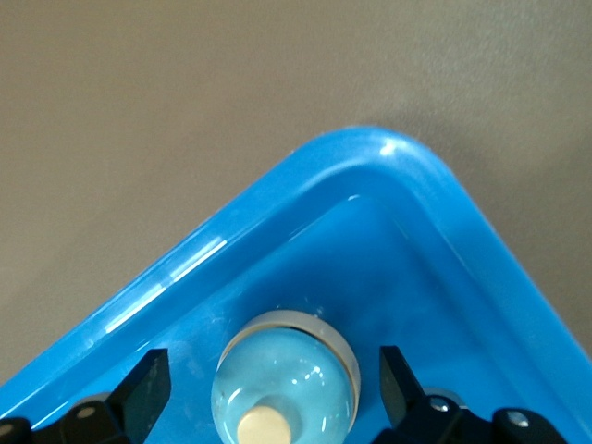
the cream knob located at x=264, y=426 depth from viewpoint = 128 mm
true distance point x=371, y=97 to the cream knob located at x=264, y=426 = 135 mm
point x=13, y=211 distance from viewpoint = 196 mm
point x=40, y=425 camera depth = 194 mm
